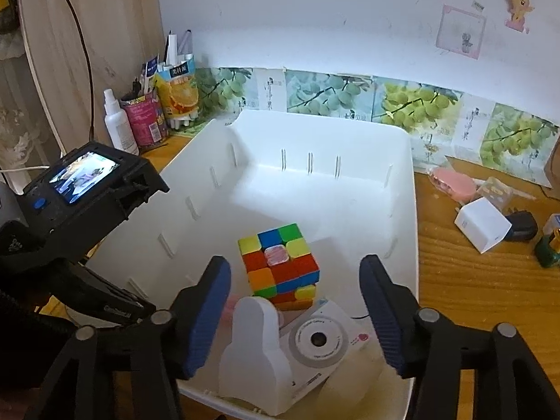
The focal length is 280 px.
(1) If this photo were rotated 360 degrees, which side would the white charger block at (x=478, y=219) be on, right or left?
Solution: right
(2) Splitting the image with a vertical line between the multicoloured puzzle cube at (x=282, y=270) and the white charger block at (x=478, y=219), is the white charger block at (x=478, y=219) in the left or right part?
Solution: right
